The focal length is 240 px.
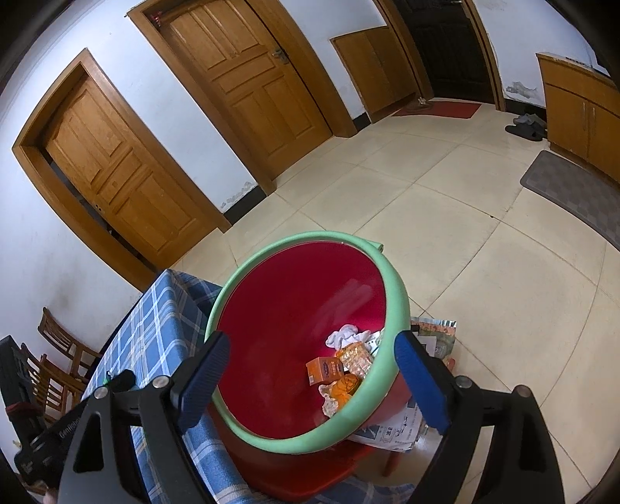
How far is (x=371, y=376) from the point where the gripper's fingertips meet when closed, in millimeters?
53

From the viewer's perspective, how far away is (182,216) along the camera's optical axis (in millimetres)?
1771

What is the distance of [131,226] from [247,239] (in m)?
1.18

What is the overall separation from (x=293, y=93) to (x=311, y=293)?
202.4 cm

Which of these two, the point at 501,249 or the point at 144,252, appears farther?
the point at 144,252

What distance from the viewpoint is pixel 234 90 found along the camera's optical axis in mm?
1408

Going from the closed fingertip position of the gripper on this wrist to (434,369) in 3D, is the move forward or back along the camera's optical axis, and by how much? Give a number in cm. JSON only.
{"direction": "back", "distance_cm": 5.1}

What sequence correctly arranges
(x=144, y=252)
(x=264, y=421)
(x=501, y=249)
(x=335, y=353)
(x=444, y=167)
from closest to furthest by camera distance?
1. (x=264, y=421)
2. (x=335, y=353)
3. (x=501, y=249)
4. (x=444, y=167)
5. (x=144, y=252)

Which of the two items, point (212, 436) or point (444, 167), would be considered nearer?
point (212, 436)

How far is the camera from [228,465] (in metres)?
0.14

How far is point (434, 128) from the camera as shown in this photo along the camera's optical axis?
52.27 inches

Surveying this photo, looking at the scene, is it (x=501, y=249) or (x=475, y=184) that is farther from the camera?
(x=475, y=184)

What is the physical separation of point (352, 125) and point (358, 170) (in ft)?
2.36

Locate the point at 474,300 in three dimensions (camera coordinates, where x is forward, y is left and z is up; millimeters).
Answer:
(609, -510, -96)

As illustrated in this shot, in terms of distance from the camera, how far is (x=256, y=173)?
1663 mm

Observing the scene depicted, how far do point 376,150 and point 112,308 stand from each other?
99.65 inches

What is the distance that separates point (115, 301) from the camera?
5.131 feet

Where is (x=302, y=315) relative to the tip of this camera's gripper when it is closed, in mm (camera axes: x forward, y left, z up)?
(259, 15, -39)

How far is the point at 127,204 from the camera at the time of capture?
1505 millimetres

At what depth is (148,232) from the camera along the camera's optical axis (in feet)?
5.66

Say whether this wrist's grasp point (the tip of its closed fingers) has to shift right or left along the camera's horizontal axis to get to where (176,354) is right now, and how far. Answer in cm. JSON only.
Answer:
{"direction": "left", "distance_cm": 16.3}

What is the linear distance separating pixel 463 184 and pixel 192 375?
3.962 ft

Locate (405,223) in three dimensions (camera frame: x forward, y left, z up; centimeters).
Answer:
(95.0, -40.7, 19.8)

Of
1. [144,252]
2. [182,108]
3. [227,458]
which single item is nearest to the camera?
[227,458]

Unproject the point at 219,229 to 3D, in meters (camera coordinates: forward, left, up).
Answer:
(1.760, 0.715, 0.312)

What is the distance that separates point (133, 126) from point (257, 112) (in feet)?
3.27

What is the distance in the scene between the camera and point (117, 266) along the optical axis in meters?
1.45
